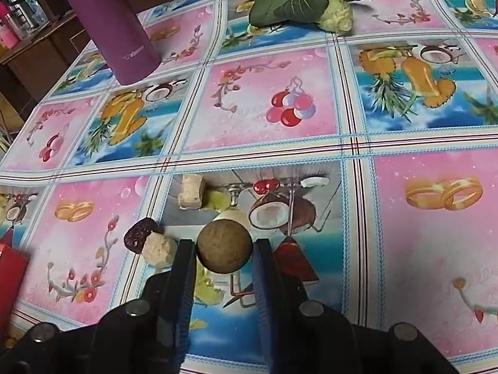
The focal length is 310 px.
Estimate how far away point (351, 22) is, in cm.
27.2
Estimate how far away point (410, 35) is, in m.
0.255
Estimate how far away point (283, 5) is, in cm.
31.3
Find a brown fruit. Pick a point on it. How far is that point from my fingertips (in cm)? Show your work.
Where the fingertips would meet: pixel (224, 257), depth ≈ 12.9 cm
Brown fruit: pixel (223, 240), depth ≈ 11.6 cm
Forward = object depth - fingertip depth = 11.6 - 12.9 = -1.3 cm
Right of the fingertips ≈ 0.0 cm
Down from the fingertips ≈ -1.0 cm
Distance = √(forward² + right² + down²) = √((-1.3)² + 0.0² + (-1.0)²) = 1.6 cm
